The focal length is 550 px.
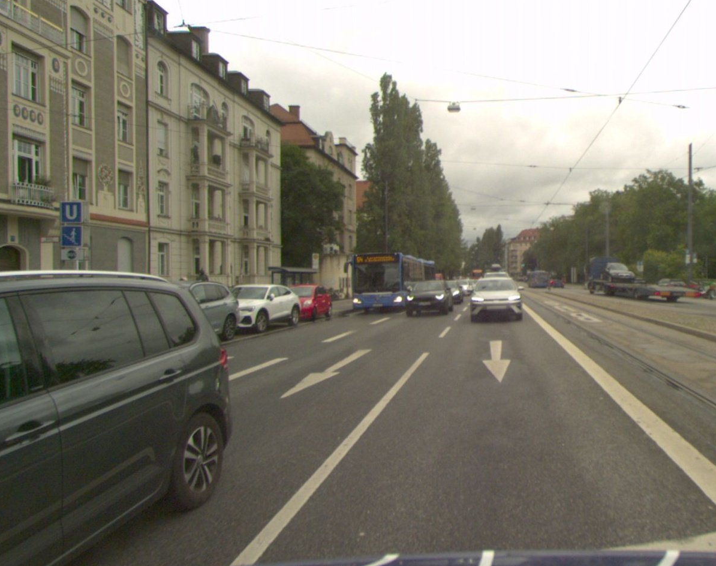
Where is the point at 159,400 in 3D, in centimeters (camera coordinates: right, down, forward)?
(-114, 72, 374)

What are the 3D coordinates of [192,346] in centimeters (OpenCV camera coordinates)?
(-113, 46, 439)

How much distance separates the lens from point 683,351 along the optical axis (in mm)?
9448

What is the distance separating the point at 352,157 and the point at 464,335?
69275 mm

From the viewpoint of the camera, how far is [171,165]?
38.6 metres

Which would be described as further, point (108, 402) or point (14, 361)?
point (108, 402)

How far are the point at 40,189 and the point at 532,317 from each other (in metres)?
21.5

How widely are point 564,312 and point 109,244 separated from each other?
24586 mm

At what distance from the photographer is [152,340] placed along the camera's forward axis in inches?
158

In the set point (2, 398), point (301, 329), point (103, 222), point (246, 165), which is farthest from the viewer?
point (246, 165)

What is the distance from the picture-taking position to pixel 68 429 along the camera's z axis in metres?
3.10

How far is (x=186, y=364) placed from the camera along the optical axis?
4313mm

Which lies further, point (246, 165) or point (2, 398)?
point (246, 165)

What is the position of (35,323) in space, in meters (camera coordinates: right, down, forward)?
(-1.53, 0.20, 3.20)

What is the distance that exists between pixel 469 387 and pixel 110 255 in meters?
29.0

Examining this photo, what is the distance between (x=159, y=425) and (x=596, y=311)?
759 inches

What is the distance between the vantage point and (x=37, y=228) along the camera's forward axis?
93.9 ft

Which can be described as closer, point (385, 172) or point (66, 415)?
point (66, 415)

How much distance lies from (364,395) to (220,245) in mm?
37806

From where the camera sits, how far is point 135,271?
115 feet

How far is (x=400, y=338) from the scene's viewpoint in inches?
608

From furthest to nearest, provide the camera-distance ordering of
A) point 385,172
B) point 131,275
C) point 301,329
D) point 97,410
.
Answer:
point 385,172
point 131,275
point 301,329
point 97,410

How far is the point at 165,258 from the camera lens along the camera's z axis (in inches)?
1517
